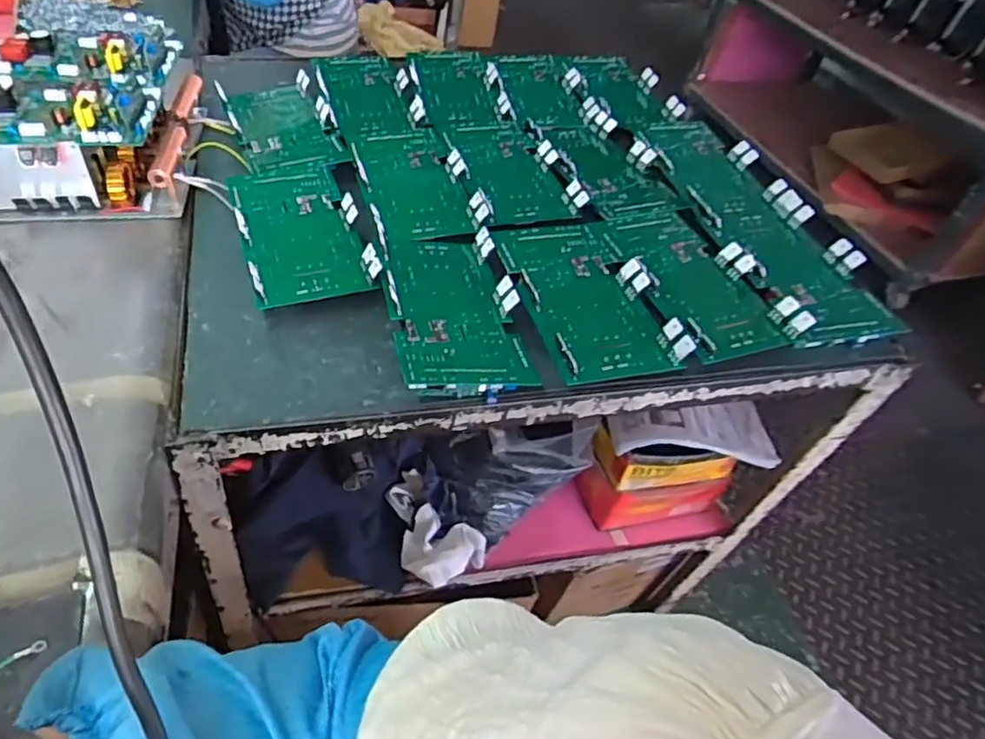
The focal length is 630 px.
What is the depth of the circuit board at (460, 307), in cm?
64.9
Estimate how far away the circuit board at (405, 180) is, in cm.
80.5
